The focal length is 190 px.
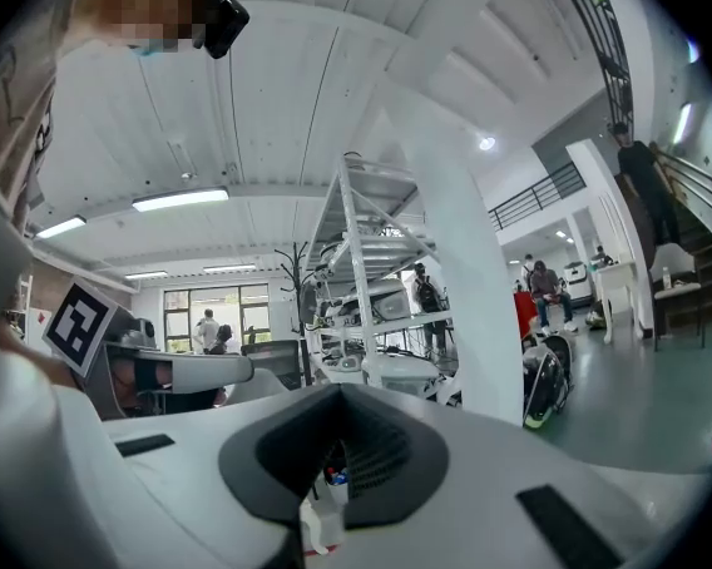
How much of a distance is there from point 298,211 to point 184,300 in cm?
418.5

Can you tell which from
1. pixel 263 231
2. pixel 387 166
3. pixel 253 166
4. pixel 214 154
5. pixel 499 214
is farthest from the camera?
pixel 499 214

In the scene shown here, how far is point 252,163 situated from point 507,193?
6225 mm

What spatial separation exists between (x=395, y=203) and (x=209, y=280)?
4.913 m

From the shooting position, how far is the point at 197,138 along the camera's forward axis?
110.4 cm

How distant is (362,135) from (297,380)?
221.6 cm

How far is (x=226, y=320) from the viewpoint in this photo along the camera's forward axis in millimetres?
4127

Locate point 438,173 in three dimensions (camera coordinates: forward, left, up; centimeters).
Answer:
(82.8, -41.2, 54.8)

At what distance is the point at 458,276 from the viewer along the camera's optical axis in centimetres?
79.3

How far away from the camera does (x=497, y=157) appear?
13.770 feet

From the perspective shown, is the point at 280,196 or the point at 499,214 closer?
the point at 280,196

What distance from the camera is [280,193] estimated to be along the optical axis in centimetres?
197.6

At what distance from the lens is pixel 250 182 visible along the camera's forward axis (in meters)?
1.858

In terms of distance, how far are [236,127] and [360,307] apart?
183.6cm

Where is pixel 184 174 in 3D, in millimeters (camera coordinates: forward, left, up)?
(1153, 1488, 979)

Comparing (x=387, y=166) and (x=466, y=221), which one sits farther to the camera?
(x=387, y=166)

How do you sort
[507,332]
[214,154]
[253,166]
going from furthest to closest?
[253,166] → [214,154] → [507,332]

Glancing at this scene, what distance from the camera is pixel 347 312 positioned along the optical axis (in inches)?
43.62

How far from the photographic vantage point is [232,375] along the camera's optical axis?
12.9cm

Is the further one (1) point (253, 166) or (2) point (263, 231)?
(2) point (263, 231)

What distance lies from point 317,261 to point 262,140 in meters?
1.352

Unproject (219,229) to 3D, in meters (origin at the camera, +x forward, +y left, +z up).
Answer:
(2.607, 2.219, 0.906)

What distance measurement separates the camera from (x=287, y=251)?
142.74 inches
